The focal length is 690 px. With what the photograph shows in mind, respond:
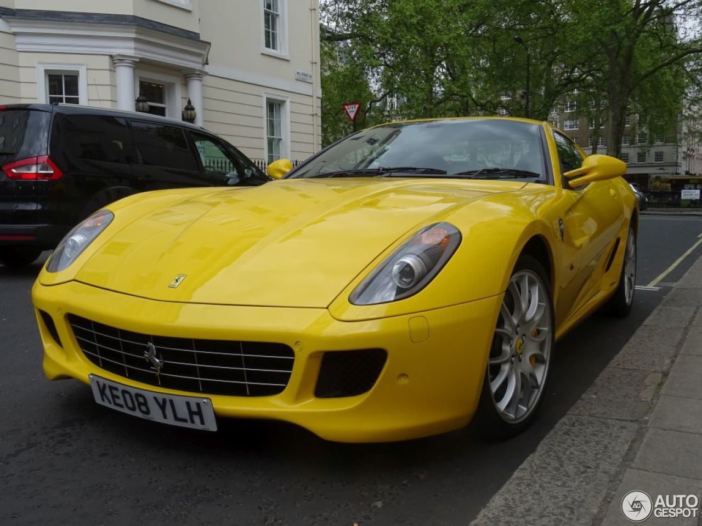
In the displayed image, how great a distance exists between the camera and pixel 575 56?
33875 mm

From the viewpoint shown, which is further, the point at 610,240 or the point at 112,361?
the point at 610,240

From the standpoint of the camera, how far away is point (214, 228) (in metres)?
2.79

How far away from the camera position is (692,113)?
47094 millimetres

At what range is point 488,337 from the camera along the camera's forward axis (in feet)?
7.72

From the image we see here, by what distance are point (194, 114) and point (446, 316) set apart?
14.2 metres

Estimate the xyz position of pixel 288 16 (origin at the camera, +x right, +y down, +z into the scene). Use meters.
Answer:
(-1.77, -7.02, 19.72)

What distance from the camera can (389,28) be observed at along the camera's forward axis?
89.0 feet

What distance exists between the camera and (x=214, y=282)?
7.85 ft

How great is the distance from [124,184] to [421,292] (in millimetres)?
5550

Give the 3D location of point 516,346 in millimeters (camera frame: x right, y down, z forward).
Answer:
(639, 320, 2670)

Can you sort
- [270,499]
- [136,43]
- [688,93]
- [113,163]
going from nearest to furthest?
[270,499], [113,163], [136,43], [688,93]

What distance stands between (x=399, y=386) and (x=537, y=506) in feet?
1.81

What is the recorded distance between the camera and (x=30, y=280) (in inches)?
254

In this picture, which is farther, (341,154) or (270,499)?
(341,154)

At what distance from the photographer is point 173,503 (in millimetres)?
2129

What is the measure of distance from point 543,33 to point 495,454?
34.6 meters

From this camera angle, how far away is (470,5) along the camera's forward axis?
107ft

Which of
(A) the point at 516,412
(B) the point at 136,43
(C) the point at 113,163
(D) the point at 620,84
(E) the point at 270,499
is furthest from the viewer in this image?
(D) the point at 620,84

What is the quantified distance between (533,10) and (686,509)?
106ft

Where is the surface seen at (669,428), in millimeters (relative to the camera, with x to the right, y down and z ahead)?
(1224, 635, 2662)

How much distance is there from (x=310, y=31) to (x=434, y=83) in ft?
29.9
